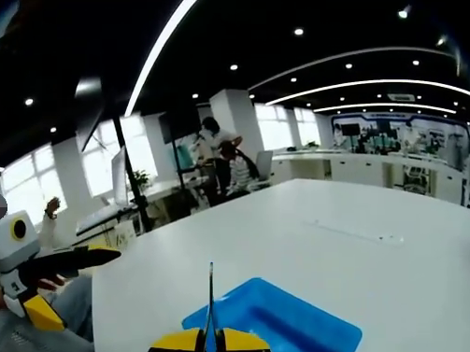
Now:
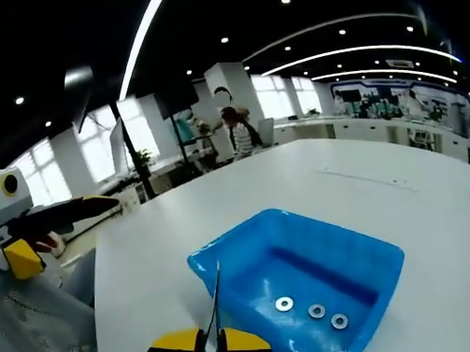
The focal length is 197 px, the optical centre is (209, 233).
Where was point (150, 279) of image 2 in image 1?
[146, 323]
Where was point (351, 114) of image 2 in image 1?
[349, 147]
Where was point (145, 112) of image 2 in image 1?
[148, 132]
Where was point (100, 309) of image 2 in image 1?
[99, 346]
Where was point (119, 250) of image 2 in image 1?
[115, 286]
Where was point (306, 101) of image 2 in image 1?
[306, 132]
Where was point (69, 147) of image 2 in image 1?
[70, 157]
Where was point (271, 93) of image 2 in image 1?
[272, 123]
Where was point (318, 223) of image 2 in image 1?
[295, 298]
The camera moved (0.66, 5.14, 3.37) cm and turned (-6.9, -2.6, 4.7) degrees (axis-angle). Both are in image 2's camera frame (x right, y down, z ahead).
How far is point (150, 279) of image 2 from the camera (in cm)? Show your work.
Same point in image 1: (146, 323)
Lens distortion: too large to triangulate
Depth ~ 27.4 cm
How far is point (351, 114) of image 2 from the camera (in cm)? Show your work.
Same point in image 1: (349, 147)
Lens distortion: too large to triangulate
Depth ~ 345.4 cm
